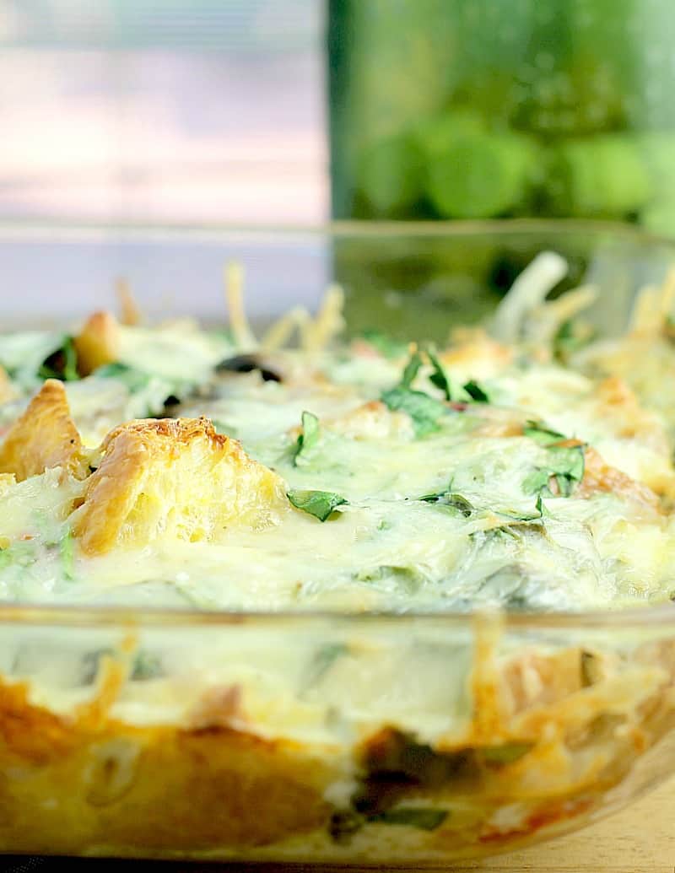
**Question:** Length of the toasted bread piece at <174, 487> (longest side)? Answer in m. Round it.
**Answer:** 0.03 meters

**Question:** What's the camera depth reading for the toasted bread piece at <174, 487>?
A) 0.67 meters
B) 0.33 meters
**Answer:** B

**Question:** Between the green herb garnish at <411, 817> and the shredded cheese strand at <527, 294>, what's closest to the camera?
A) the green herb garnish
B) the shredded cheese strand
**Answer:** A

